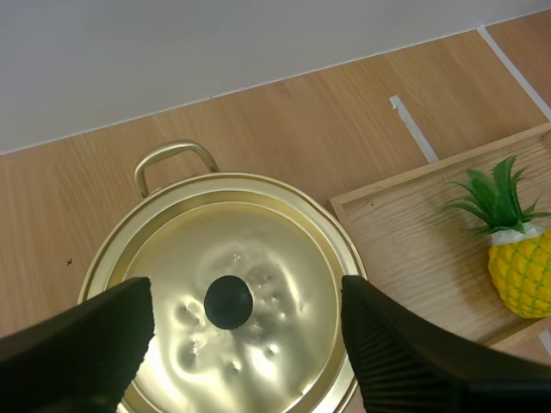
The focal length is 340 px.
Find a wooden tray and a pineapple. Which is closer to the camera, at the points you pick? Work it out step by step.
Wooden tray: at (427, 262), depth ≈ 28.5 cm
Pineapple: at (519, 266), depth ≈ 24.5 cm
Depths: 24.5 < 28.5
Closer to the camera: pineapple
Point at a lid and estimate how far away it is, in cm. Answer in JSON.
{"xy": [244, 258], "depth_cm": 20.4}
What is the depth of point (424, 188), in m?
0.31
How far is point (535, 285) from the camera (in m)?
0.24
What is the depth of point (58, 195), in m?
0.28
